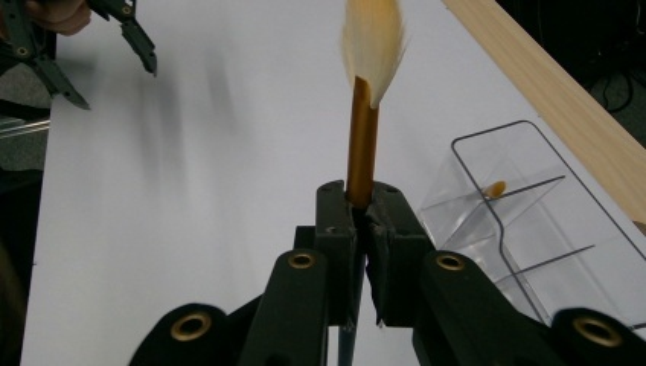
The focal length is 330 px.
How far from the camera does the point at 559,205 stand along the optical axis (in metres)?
0.21

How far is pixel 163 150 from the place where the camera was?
33.8 centimetres

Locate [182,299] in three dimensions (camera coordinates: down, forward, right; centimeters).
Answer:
(9.3, 26.2, -11.2)

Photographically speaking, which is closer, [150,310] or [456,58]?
[150,310]

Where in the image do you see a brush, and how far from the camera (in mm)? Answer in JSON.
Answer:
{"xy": [364, 130], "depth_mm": 89}

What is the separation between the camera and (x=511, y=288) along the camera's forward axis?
18.8 cm

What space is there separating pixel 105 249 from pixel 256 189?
13.9 cm

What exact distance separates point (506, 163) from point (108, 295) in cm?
32.6

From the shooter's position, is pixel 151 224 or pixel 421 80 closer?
pixel 151 224

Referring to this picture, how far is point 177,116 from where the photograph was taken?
0.36 meters

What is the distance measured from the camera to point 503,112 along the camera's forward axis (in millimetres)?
353

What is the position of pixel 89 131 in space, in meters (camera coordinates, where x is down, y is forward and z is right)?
(-0.054, 0.352, -0.250)

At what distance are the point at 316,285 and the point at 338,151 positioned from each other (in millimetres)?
273

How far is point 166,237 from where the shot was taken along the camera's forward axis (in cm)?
28.9

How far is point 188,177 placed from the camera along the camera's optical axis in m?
0.32

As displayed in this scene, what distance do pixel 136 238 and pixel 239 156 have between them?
0.12 metres

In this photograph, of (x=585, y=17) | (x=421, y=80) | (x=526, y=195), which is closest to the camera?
(x=526, y=195)

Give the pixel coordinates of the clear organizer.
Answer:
(526, 229)

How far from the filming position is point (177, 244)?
286mm
